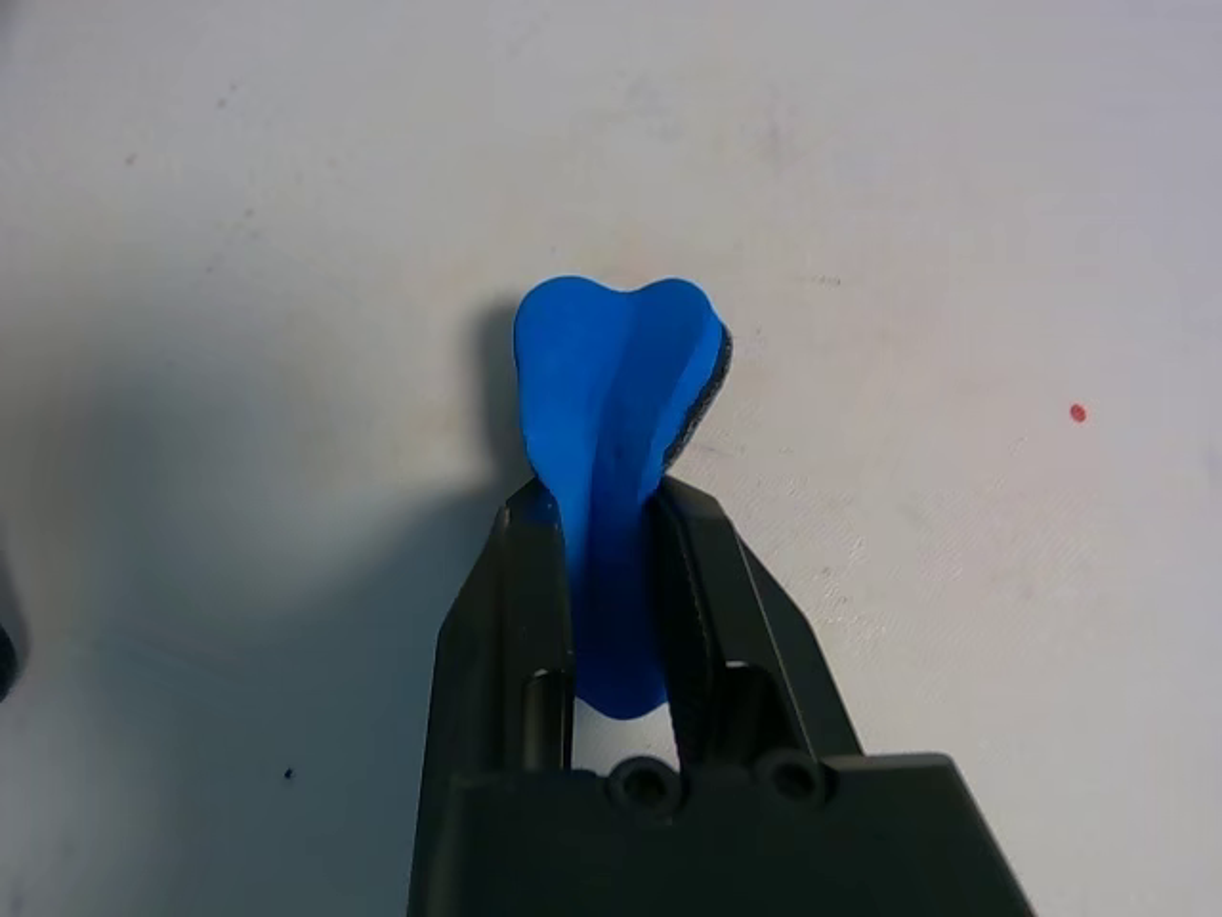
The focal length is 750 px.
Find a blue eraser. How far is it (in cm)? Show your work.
Position in the image: (615, 409)
Opposite edges: (623, 291), (623, 719)
Size in the image = 719 - 291 = 428 px
Actual size: about 7.5 cm
Distance = focal length * actual size / size in the image = 750 * 7.5 / 428 = 13.1 cm
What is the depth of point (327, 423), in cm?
15.6
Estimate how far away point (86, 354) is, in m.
0.156
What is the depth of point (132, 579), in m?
0.150
